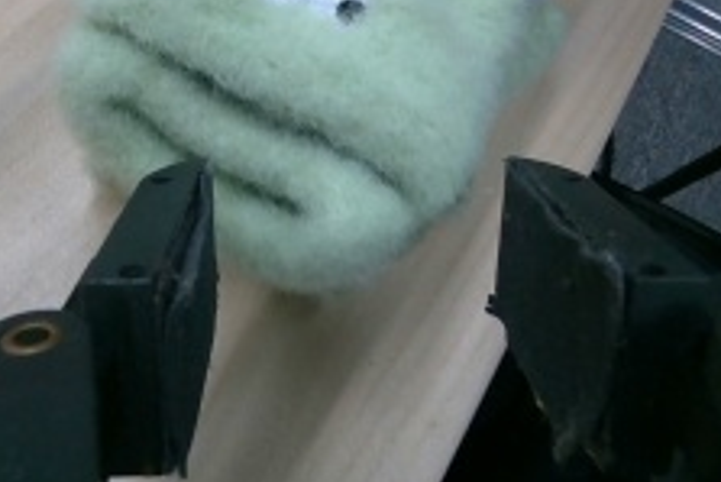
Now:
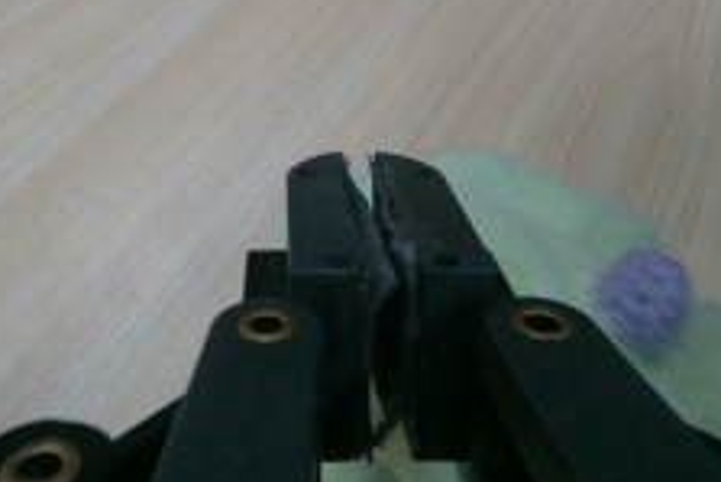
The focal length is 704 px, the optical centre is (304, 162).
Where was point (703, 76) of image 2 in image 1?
out of view
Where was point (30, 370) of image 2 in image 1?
out of view
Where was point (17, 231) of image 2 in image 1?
out of view
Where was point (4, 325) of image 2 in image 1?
out of view
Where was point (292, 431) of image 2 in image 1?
on the gripper
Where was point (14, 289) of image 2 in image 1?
out of view
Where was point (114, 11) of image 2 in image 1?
out of view
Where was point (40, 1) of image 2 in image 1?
out of view
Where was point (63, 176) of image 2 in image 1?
out of view
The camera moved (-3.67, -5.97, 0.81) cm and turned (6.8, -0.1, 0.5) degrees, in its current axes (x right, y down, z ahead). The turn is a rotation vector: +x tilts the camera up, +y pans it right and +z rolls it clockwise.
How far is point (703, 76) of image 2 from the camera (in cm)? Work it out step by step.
Same point in image 1: out of view, so can't triangulate
Depth by eye ≈ 23.7 cm
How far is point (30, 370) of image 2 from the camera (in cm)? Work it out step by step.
Same point in image 1: out of view, so can't triangulate
Depth by eye ≈ 15.2 cm
